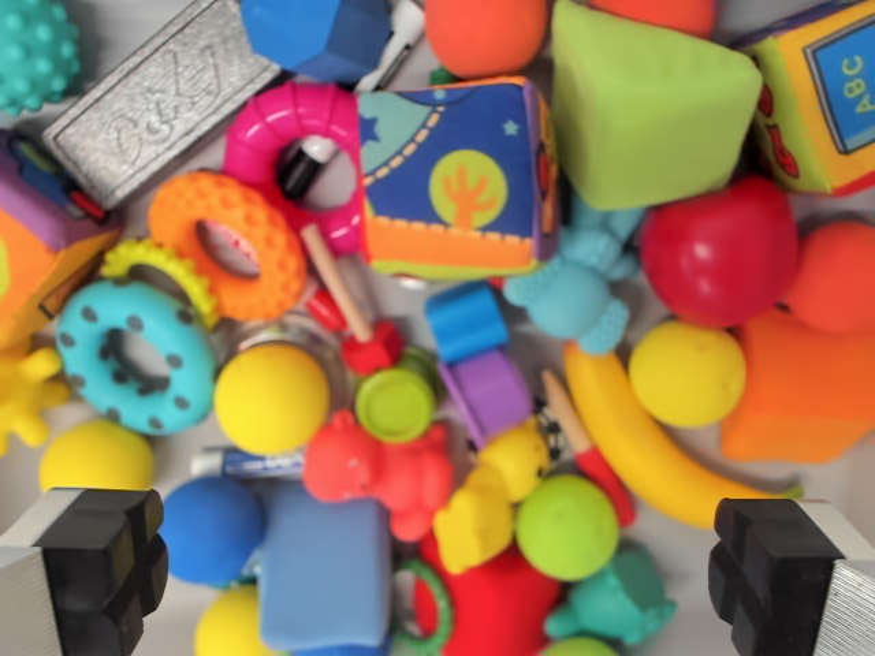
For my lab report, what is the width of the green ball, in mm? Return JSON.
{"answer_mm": 60}
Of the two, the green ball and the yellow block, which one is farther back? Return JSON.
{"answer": "green ball"}
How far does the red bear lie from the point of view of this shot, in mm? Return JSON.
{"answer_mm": 405}
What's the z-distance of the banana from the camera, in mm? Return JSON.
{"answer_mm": 410}
